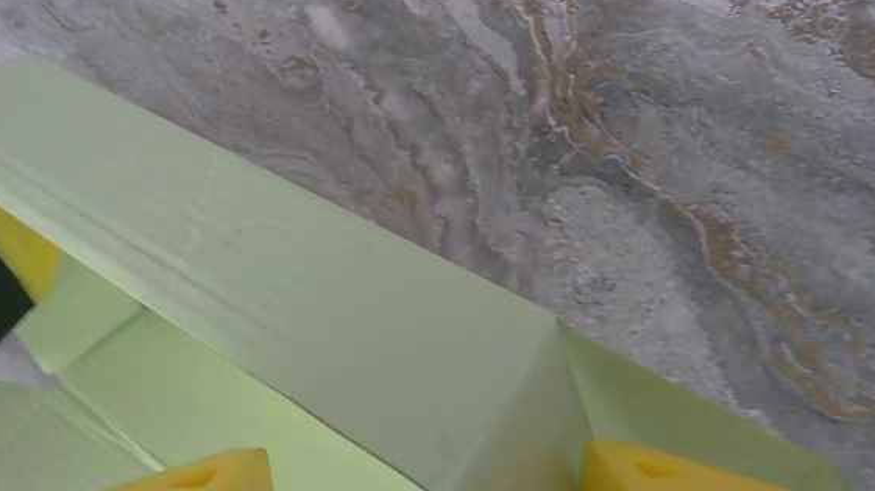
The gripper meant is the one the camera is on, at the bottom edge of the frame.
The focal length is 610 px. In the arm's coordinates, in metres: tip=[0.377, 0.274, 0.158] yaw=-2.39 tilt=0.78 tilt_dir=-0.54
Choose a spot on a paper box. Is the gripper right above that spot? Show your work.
Paper box: at (223, 310)
Going straight down, the gripper lands at: (425, 472)
Error right in the picture ≈ -0.028 m
Error up in the picture ≈ 0.025 m
Picture right, in the arm's axes = (cos(yaw), sin(yaw)) = (cos(-2.39), sin(-2.39)) = (-0.731, -0.683)
Picture up, in the arm's axes = (-sin(yaw), cos(yaw)) = (0.683, -0.731)
Move = error right * picture right + error up * picture up = -0.028 * (-0.731, -0.683) + 0.025 * (0.683, -0.731) = (0.038, 0.001) m
New position = tip + move = (0.377, 0.274) + (0.038, 0.001) = (0.415, 0.275) m
Length of the move = sqrt(0.038^2 + 0.001^2) = 0.038 m
Lined up (within 0.02 m)? 0.038 >= 0.02, so no
